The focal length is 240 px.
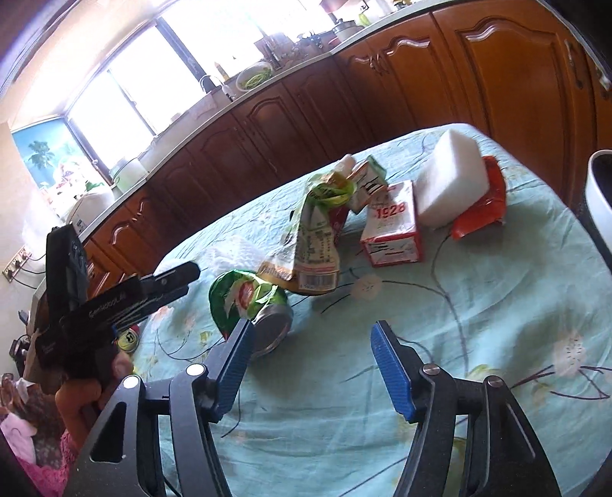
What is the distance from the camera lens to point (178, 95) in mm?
1396

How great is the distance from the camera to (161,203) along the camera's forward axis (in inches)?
50.39

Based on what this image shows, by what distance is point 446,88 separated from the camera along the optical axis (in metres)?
0.527

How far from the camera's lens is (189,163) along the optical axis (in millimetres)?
1223

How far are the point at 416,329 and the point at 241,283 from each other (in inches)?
5.75

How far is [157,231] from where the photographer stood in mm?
1135

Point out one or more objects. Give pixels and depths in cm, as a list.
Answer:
- carton [393, 229]: 17.3 cm
- can [248, 306]: 18.8 cm

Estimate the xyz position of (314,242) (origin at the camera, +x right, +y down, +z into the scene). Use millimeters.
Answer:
(3, -17, 193)

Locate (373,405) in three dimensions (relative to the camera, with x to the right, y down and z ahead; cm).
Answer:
(3.8, 8.7, 12.2)

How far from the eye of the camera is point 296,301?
0.217 metres

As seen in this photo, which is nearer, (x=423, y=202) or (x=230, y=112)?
(x=423, y=202)

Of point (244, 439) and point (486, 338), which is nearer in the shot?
point (486, 338)

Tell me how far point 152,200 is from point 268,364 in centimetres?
146.3

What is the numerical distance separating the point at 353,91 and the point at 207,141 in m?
0.934

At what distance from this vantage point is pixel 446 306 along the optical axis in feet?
0.458

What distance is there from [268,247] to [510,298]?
0.278 meters

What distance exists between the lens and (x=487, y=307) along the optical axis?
12.0cm

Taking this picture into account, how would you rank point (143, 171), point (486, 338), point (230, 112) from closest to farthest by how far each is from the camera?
point (486, 338) → point (230, 112) → point (143, 171)
